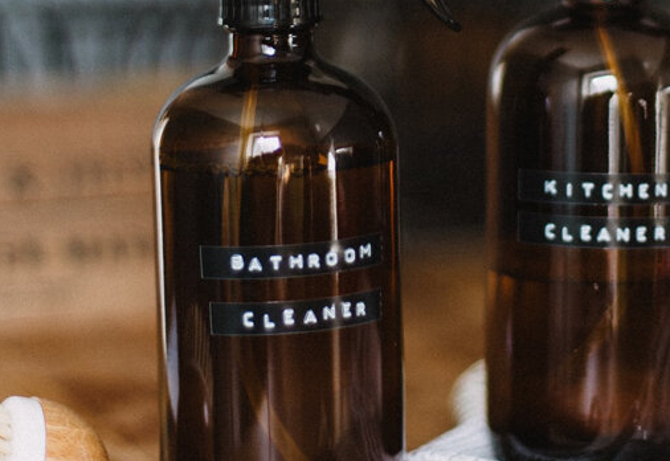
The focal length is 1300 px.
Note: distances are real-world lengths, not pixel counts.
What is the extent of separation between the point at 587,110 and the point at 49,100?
1.34 feet

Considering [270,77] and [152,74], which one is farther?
[152,74]

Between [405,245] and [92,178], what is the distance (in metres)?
0.24

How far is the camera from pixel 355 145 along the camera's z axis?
1.31 ft

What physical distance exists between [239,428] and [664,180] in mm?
163

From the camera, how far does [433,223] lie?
0.88 m

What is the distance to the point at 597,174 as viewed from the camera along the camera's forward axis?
1.41ft

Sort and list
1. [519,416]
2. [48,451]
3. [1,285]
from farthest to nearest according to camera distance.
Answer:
[1,285]
[519,416]
[48,451]

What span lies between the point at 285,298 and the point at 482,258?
0.50m

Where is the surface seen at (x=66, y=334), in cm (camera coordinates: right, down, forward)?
(-15, 6, 74)

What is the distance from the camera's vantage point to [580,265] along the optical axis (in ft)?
1.44

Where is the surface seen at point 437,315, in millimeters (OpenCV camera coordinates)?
(59, 49, 749)

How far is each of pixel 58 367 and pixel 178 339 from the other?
279 millimetres

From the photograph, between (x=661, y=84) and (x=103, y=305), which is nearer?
(x=661, y=84)

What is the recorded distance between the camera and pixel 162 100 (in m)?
0.77

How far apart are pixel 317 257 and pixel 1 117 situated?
1.30 ft

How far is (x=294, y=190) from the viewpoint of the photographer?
1.29ft

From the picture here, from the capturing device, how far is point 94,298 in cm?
76

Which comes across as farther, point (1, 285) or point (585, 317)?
point (1, 285)

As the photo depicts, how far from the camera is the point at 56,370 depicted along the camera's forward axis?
670 mm

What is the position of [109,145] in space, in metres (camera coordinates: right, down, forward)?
(-0.13, -0.05, 0.75)

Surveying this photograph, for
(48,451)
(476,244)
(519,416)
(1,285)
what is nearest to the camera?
(48,451)

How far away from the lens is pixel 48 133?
74 cm
